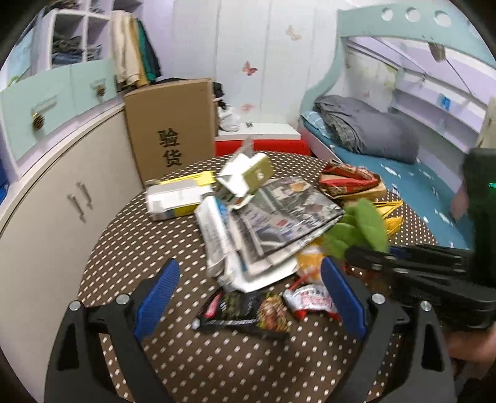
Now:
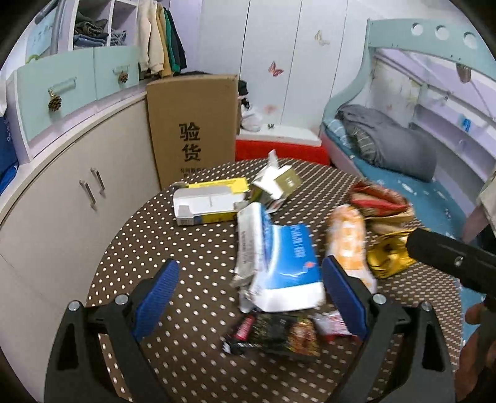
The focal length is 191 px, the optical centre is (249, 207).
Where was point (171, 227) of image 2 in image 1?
[149, 222]
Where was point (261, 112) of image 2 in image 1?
[238, 111]
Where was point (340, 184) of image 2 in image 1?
[311, 168]
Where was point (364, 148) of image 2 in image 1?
[343, 136]
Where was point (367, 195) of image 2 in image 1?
[336, 175]
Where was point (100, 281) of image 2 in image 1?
[88, 277]
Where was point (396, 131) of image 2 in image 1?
[374, 117]
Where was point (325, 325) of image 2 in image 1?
[295, 301]
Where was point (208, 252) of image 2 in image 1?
[182, 241]
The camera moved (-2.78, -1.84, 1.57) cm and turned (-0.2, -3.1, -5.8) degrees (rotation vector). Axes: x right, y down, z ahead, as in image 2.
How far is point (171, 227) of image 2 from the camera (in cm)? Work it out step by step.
Same point in image 1: (149, 222)
Lens distortion: too large to triangulate
Depth ≈ 23.4 cm
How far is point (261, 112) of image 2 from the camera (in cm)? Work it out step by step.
Same point in image 1: (238, 111)
Lens distortion: too large to triangulate
Depth ≈ 147.8 cm
